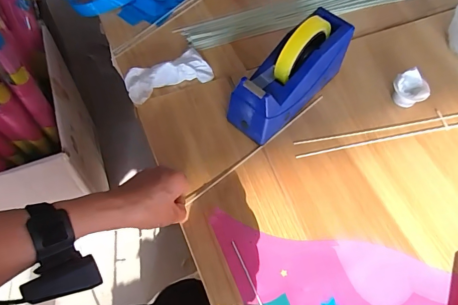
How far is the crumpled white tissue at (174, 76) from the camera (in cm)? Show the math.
Edges: (126, 90), (208, 63)
Physical size: about 13.5 cm
Apparent size = sqrt((208 - 126)^2 + (90 - 63)^2) = 86 px
Focal length: about 370 px
Distance from the camera = focal length * physical size / apparent size = 370 * 13.5 / 86 = 58.1 cm
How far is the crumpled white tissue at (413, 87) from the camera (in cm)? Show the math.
Edges: (392, 99), (427, 81)
Physical size: about 6.1 cm
Apparent size = sqrt((427 - 392)^2 + (99 - 81)^2) = 39 px
Distance from the camera = focal length * physical size / apparent size = 370 * 6.1 / 39 = 57.9 cm
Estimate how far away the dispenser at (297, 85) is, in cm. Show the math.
Edges: (347, 21), (238, 130)
Physical size: about 21.9 cm
Apparent size = sqrt((347 - 238)^2 + (130 - 21)^2) = 154 px
Distance from the camera = focal length * physical size / apparent size = 370 * 21.9 / 154 = 52.6 cm
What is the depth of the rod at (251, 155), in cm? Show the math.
Edges: (184, 204), (322, 95)
Physical size: about 25.7 cm
Apparent size = sqrt((322 - 184)^2 + (204 - 95)^2) = 176 px
Distance from the camera = focal length * physical size / apparent size = 370 * 25.7 / 176 = 54.0 cm
